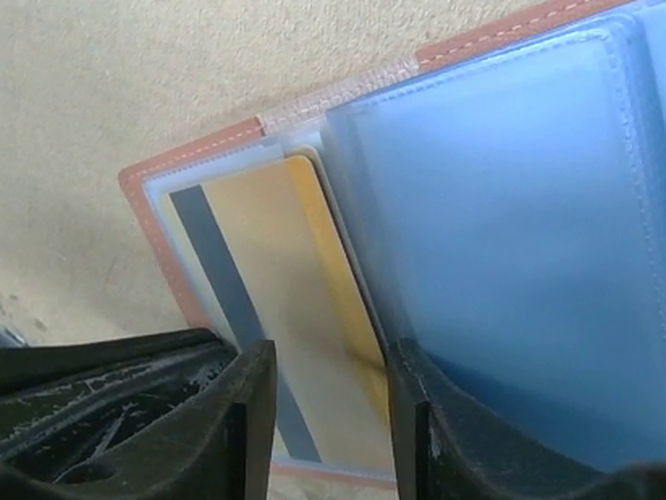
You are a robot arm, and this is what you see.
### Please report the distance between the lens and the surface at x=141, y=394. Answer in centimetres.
about 15.7 centimetres

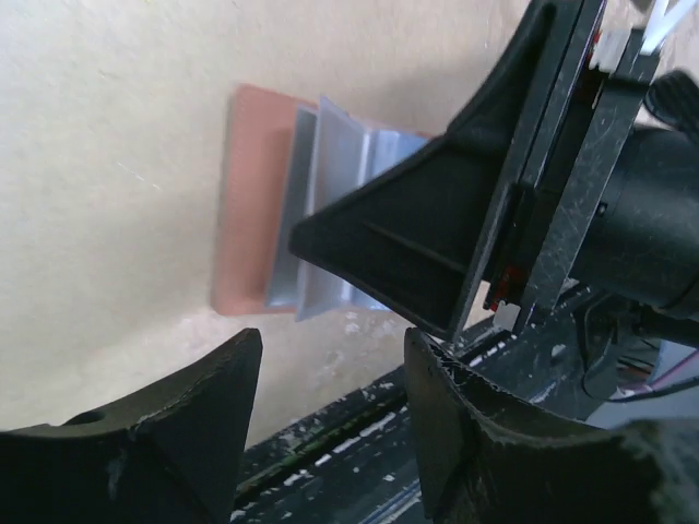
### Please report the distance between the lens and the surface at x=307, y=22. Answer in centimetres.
about 19.9 centimetres

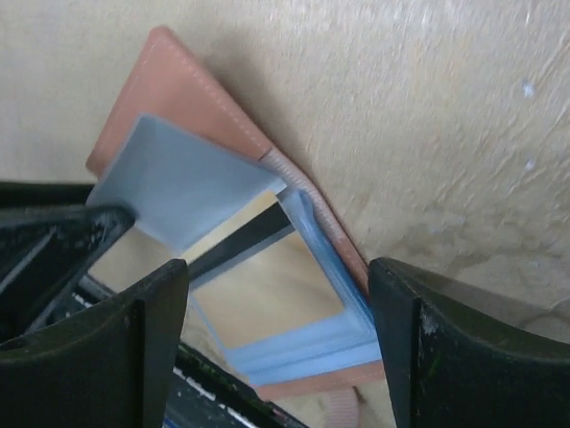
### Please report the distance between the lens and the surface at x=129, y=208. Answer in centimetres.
about 19.4 centimetres

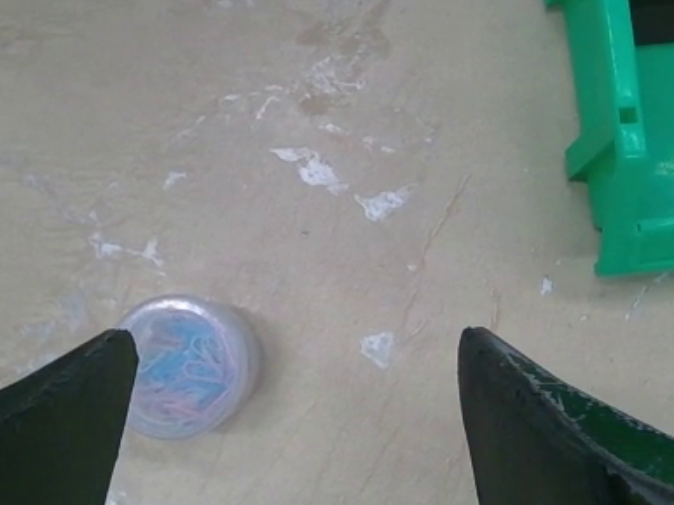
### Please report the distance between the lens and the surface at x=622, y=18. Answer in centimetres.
about 25.7 centimetres

